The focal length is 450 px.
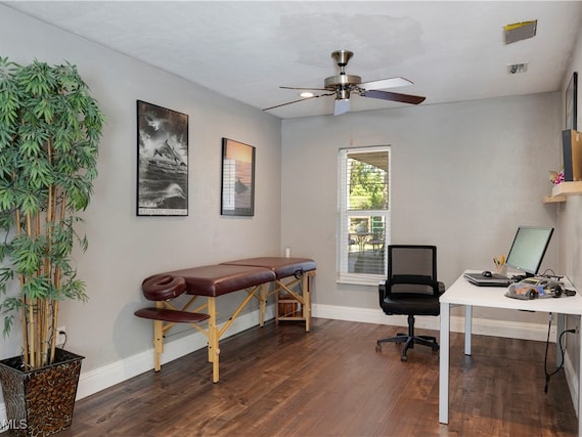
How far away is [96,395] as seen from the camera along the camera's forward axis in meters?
3.07

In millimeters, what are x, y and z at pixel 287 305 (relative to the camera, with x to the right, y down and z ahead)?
(-37, 1019, 5238)

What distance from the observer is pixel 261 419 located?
272 centimetres

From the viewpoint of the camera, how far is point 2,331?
101 inches

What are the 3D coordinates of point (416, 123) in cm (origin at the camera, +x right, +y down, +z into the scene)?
(142, -107, 506)

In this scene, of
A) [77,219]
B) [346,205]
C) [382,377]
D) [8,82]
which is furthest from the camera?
[346,205]

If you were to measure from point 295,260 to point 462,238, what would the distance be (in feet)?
5.97

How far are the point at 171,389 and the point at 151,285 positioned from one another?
765 mm

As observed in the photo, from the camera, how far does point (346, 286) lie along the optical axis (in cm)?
541

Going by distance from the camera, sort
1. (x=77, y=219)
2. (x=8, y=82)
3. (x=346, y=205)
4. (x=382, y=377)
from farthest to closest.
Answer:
(x=346, y=205) > (x=382, y=377) > (x=77, y=219) > (x=8, y=82)

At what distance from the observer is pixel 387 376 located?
349 cm

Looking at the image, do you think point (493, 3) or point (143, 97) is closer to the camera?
point (493, 3)

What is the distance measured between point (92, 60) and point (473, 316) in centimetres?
432

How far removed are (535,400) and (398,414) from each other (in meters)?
1.00

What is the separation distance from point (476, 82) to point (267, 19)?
2.29m

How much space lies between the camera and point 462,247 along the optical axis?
4.84 m

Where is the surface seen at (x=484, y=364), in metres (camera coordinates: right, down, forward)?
(1.62, 1.23, 3.77)

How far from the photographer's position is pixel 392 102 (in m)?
4.89

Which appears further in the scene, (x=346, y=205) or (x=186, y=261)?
(x=346, y=205)

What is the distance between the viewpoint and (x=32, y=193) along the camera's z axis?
2382mm

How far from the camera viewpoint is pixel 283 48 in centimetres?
328

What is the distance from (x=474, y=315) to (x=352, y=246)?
154 cm

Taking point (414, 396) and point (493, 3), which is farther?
point (414, 396)
